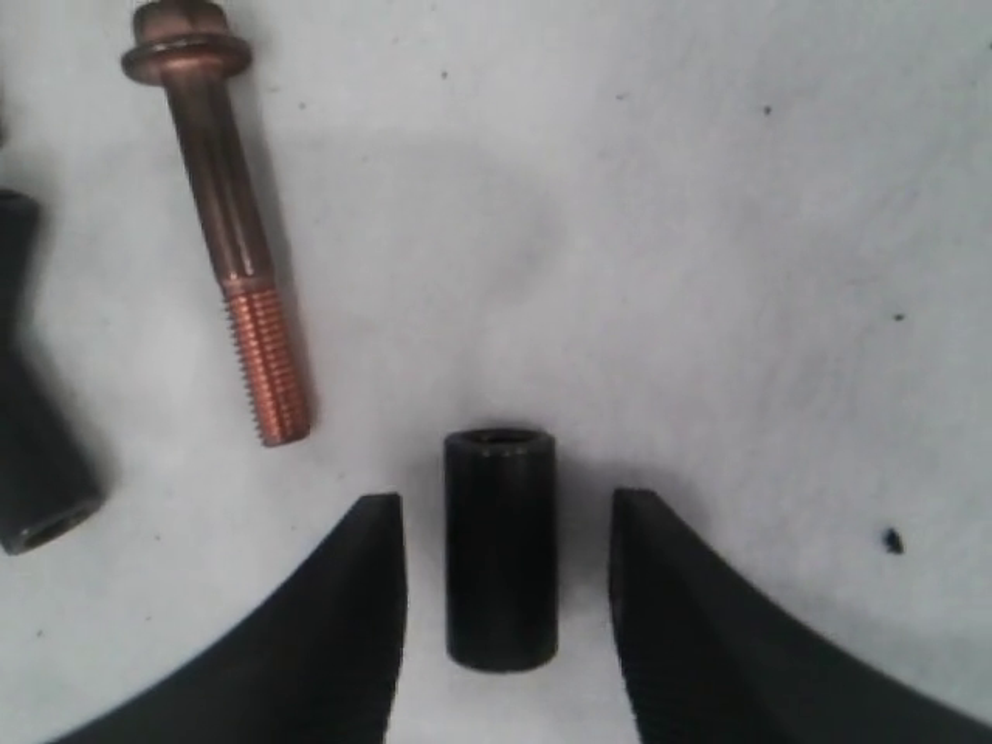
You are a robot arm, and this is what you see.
(1) What would the sleeve measure tip to tip? Tell me briefly.
Solution: It's 3.7 cm long.
(2) In the real world, how wide is the sleeve? Tell me briefly.
Solution: Just about 1.8 cm.
(3) Report the point-to-point distance between the loose bolt at pixel (x=227, y=217) and the sleeve at pixel (x=501, y=558). Tell me briefly.
Solution: About 7.1 cm apart.
